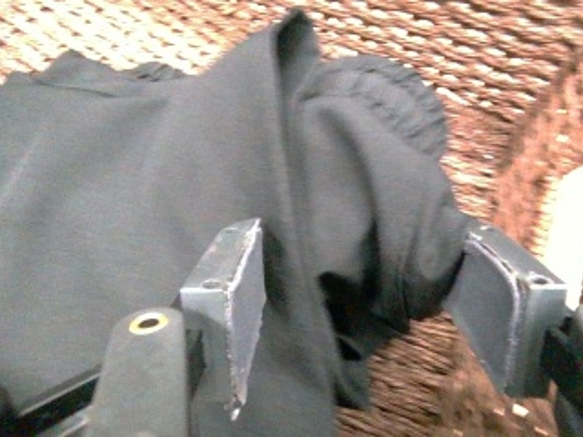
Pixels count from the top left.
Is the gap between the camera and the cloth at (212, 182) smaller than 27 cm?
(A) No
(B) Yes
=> (B)
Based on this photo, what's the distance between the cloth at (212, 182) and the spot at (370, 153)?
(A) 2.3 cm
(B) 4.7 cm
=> (B)
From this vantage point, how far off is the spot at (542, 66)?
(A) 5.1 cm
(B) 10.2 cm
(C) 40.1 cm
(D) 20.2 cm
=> (D)
